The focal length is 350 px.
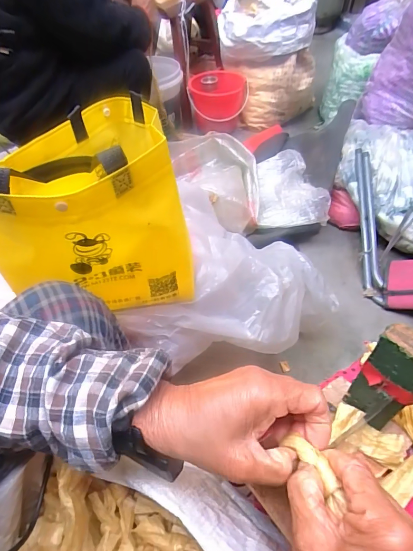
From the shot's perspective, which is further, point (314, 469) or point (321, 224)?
point (321, 224)

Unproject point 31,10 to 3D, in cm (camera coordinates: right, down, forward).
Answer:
(-38.4, -58.1, 71.6)

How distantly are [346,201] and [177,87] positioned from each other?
724 millimetres

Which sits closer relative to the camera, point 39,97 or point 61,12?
point 61,12

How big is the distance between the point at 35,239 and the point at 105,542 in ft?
0.99

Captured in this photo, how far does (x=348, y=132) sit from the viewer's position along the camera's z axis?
3.499 ft

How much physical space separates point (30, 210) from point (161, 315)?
239mm

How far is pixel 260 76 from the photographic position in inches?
53.01

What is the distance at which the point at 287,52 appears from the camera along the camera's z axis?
1.27 meters

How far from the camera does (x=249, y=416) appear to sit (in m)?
0.23

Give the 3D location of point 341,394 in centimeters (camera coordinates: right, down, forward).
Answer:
(12.9, 11.4, 34.8)

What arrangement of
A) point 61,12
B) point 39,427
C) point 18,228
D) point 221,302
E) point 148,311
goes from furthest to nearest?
1. point 61,12
2. point 221,302
3. point 148,311
4. point 18,228
5. point 39,427

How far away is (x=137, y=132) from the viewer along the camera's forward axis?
47.8 cm

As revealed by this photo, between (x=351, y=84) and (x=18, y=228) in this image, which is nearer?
(x=18, y=228)

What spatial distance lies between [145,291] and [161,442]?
25.9 centimetres

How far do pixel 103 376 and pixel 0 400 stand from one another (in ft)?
0.25

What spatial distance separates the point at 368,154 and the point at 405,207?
178 millimetres

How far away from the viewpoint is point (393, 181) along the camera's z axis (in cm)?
94.6

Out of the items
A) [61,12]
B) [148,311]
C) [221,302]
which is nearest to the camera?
[148,311]

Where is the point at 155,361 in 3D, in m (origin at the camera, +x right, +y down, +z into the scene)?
(-0.038, 0.063, 0.255)

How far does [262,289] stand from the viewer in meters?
0.57

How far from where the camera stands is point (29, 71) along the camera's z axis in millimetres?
818

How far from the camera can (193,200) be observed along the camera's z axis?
75.5cm
